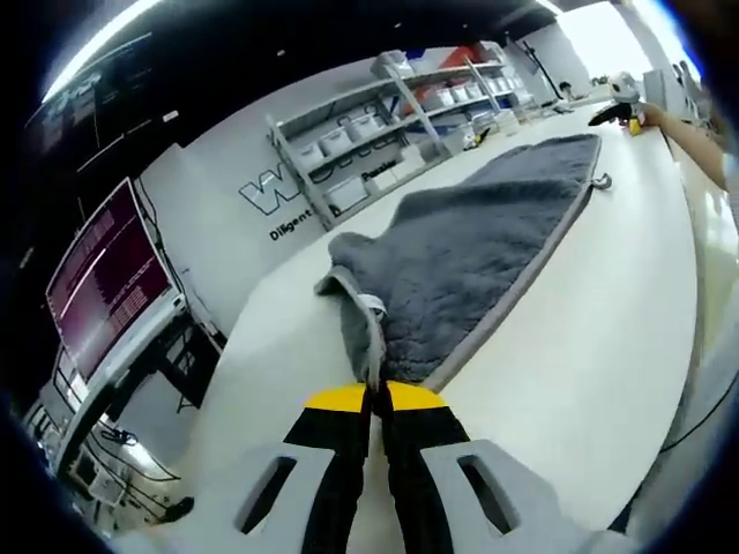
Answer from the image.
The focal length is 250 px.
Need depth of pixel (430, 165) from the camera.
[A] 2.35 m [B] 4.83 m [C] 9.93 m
A
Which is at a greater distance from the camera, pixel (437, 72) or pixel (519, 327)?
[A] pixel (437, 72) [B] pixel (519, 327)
A
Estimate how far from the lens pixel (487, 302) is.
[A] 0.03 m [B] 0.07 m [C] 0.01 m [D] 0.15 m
D
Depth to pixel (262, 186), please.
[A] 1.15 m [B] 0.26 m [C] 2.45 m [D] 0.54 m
C
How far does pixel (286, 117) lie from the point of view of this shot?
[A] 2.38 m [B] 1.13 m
A
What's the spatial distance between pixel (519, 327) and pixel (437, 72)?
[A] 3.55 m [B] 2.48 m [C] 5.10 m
A
